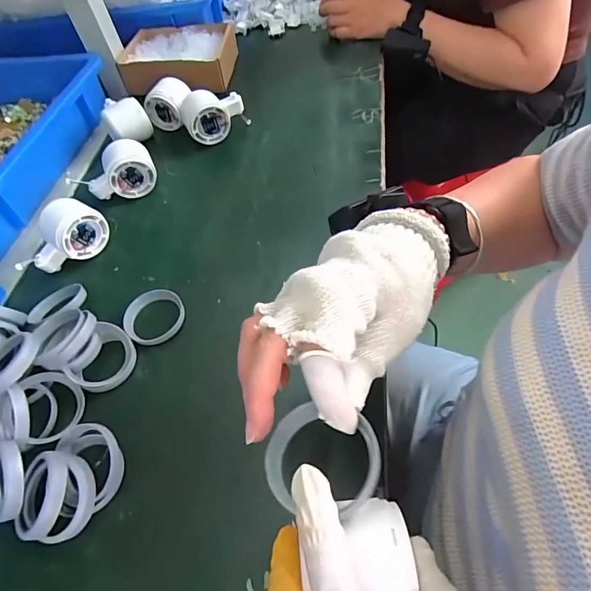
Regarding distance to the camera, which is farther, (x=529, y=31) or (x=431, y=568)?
(x=529, y=31)

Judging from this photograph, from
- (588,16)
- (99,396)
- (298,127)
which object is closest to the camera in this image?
(99,396)

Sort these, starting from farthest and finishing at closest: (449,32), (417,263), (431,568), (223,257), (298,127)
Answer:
(449,32) → (298,127) → (223,257) → (417,263) → (431,568)

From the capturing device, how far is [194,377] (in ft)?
1.271

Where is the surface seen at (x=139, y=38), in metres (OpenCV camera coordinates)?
(-0.272, -0.447, 0.704)

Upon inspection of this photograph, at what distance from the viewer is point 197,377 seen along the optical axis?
38.7 centimetres

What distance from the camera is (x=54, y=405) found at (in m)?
0.380

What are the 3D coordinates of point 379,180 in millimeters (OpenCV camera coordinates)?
(99, -137, 494)

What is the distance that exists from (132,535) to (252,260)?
0.869ft

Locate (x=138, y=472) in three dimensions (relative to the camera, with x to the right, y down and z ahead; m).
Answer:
(-0.127, 0.141, 0.344)

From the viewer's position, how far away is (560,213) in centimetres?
31.1

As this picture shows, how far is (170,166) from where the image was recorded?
0.569 meters

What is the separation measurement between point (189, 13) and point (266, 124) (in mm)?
291

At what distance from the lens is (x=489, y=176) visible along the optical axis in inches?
13.74

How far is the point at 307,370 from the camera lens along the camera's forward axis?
0.718ft

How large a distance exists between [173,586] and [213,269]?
27.1 centimetres

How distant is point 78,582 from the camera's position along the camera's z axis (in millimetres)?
304

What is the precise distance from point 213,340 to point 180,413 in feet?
0.234

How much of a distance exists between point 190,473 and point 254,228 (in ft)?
0.837

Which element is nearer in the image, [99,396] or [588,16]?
[99,396]

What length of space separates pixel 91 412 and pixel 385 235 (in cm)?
29.6

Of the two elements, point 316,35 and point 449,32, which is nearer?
point 449,32

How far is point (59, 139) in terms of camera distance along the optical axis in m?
0.570
